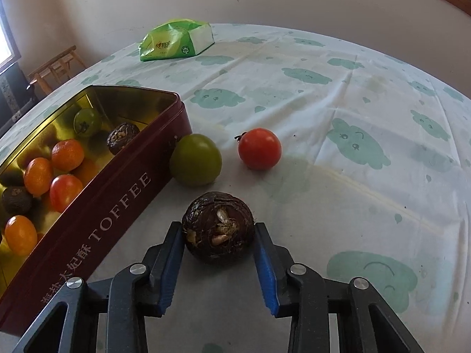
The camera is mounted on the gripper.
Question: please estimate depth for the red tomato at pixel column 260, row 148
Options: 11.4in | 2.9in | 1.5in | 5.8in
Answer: 5.8in

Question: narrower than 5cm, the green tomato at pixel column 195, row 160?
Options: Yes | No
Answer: Yes

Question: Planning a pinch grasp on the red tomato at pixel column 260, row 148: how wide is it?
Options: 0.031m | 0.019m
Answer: 0.031m

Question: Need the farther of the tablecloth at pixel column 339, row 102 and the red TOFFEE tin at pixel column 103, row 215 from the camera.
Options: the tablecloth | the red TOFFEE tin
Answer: the tablecloth

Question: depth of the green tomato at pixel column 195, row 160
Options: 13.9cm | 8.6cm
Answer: 13.9cm

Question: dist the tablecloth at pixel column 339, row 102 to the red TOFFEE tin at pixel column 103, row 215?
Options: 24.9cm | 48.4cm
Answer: 24.9cm

